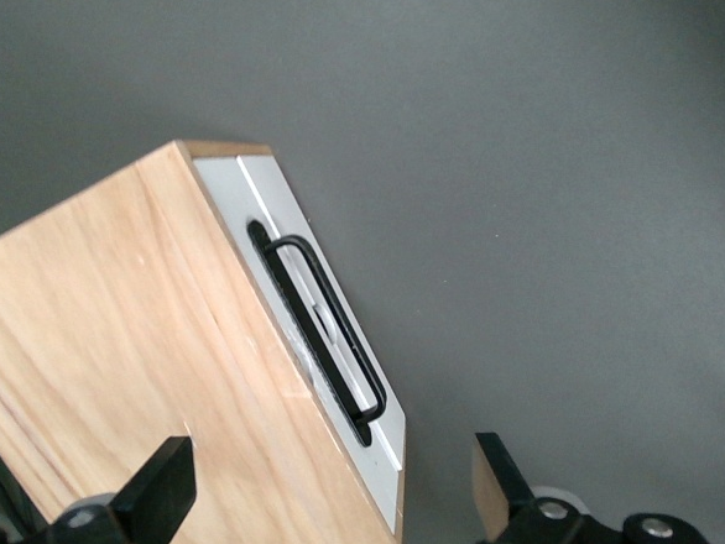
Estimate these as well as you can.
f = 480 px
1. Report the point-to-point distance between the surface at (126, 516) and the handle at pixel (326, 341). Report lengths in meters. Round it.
Approx. 0.30 m.
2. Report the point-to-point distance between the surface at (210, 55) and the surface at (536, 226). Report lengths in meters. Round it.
Approx. 0.38 m.
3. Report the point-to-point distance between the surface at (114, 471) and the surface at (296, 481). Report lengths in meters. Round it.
Approx. 0.15 m.
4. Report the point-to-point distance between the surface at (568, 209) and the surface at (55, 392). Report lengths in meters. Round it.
Approx. 0.49 m.
